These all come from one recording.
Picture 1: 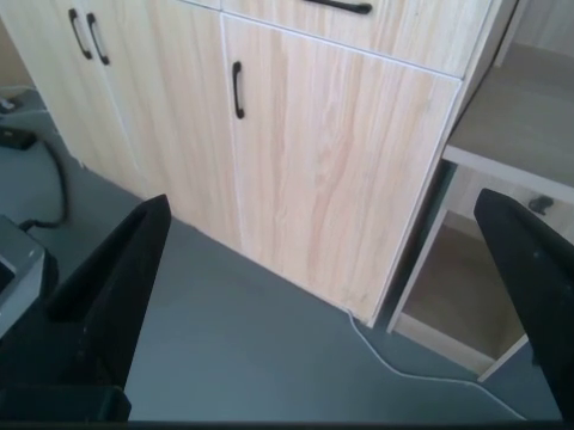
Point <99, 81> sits 97.9 centimeters from the camera.
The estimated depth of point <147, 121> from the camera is 97.0 centimeters.
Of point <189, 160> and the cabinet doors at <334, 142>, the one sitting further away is point <189, 160>.
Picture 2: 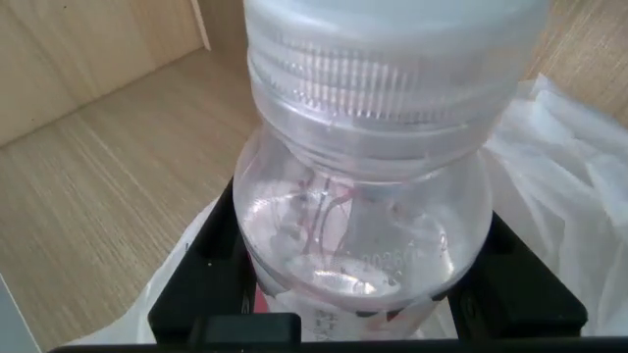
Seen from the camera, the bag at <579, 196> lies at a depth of 23.5 centimeters.
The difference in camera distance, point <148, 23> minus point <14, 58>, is 5.7 centimeters.
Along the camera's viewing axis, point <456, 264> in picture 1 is 107.3 centimeters out.
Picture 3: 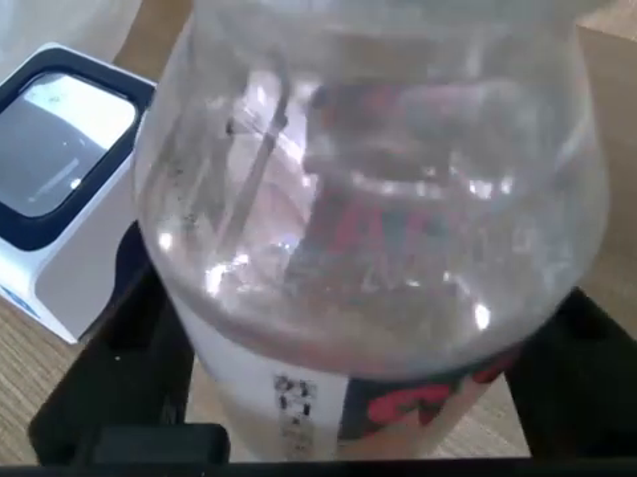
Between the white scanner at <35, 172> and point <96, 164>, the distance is 2.8 centimeters.
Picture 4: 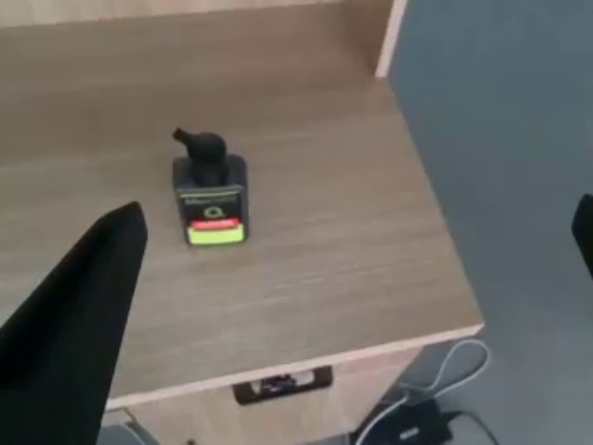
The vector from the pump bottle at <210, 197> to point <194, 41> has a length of 30.8 centimeters.
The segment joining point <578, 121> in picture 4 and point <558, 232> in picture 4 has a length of 43.5 centimeters.
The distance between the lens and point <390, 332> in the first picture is 105.4 centimeters.
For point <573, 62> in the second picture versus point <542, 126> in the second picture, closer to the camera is point <573, 62> in the second picture.
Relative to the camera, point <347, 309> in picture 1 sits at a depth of 109.5 centimeters.
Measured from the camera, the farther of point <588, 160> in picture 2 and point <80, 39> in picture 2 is point <80, 39> in picture 2.
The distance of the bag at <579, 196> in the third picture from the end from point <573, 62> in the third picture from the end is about 10.0 centimeters.
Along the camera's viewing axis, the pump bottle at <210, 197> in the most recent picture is 47.8 centimeters out.
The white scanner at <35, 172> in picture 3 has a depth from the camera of 18.8 centimeters.
